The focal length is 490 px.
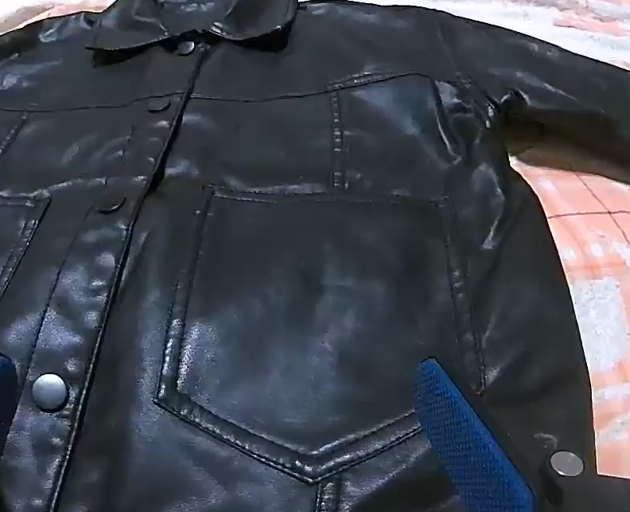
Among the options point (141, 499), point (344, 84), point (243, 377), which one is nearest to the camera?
point (141, 499)

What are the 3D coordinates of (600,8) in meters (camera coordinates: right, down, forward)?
(0.394, -0.305, 0.500)

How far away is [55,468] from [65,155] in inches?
8.10

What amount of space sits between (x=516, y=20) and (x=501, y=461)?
51.5 centimetres

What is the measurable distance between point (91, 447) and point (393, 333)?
13.0 centimetres

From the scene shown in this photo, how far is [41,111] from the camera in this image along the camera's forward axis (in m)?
0.318

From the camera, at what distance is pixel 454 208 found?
0.241 m

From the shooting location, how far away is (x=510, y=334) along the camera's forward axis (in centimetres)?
18.8

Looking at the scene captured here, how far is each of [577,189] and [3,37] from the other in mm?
504

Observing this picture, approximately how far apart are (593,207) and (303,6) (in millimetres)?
318

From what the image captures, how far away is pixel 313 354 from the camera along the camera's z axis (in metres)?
0.194

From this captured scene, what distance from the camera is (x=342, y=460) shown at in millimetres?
167

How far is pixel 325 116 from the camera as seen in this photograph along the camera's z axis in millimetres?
305

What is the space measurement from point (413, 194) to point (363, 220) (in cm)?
3.3

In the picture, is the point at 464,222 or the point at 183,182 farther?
the point at 183,182

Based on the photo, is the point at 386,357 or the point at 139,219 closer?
the point at 386,357

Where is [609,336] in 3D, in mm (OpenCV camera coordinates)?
(151, 42, 212)

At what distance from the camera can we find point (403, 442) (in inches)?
6.70

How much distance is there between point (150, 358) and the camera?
18.9 cm

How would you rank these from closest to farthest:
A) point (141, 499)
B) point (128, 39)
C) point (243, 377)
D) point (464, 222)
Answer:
point (141, 499)
point (243, 377)
point (464, 222)
point (128, 39)

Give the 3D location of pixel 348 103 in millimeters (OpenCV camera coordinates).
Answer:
(24, -98, 309)

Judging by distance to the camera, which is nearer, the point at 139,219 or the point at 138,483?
the point at 138,483

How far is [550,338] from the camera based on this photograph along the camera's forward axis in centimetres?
18.3
